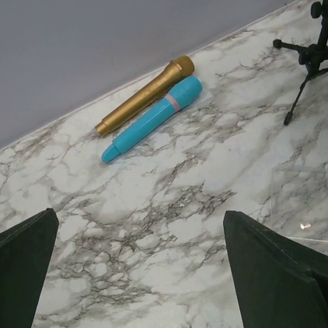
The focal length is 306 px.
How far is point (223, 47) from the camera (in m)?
0.65
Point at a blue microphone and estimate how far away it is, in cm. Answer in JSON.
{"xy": [151, 117], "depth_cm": 57.2}
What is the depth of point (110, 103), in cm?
65.4
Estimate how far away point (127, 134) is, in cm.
56.9
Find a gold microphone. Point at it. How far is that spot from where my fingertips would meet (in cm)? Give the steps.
Where the fingertips would meet: at (142, 219), depth: about 14.9 cm
Gold microphone: at (146, 94), depth: about 59.7 cm
Ahead = object depth - fingertip depth = 59.7 - 14.9 = 44.8 cm
Right of the fingertips: about -1.1 cm
Down from the fingertips: about -18.8 cm
Straight-line distance = sqrt(ahead^2 + right^2 + down^2) = sqrt(44.8^2 + (-1.1)^2 + (-18.8)^2) = 48.6 cm
